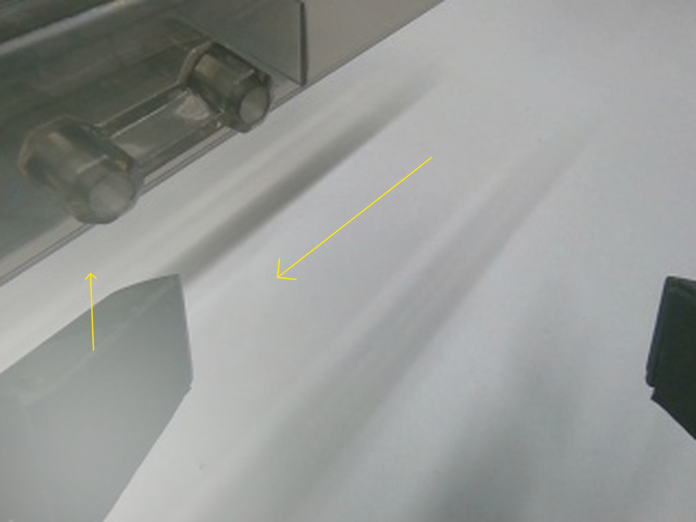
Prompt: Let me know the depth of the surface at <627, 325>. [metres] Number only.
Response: 0.142

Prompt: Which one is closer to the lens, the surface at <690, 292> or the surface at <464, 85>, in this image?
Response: surface at <690, 292>

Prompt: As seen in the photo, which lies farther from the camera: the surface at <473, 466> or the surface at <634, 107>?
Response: surface at <634, 107>

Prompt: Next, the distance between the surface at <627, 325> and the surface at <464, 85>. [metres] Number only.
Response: 0.133

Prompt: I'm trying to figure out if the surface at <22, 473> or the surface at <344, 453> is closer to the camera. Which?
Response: surface at <22, 473>

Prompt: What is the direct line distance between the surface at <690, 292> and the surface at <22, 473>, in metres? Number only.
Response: 0.095

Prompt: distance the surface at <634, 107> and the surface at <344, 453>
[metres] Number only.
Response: 0.202

